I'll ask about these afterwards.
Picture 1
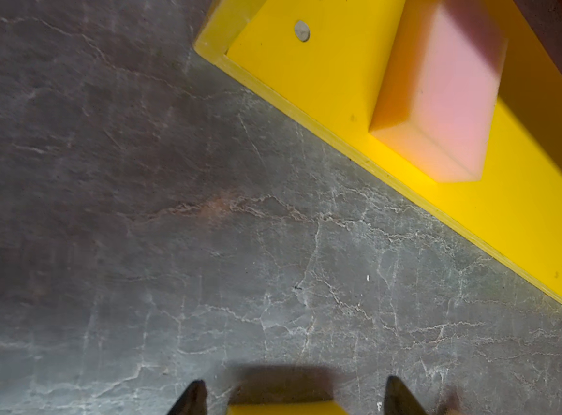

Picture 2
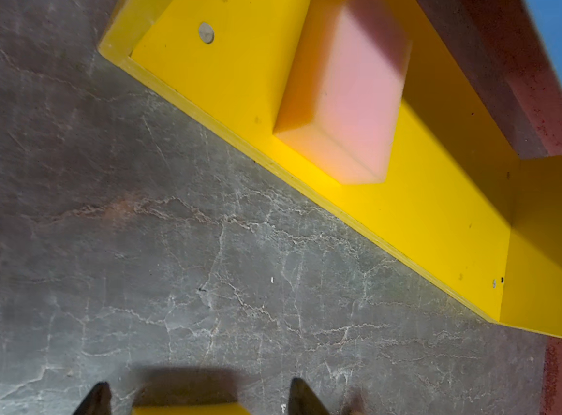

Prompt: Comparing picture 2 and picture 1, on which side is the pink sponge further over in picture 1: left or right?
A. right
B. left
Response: A. right

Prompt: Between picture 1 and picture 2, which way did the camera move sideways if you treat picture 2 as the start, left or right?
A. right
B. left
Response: B. left

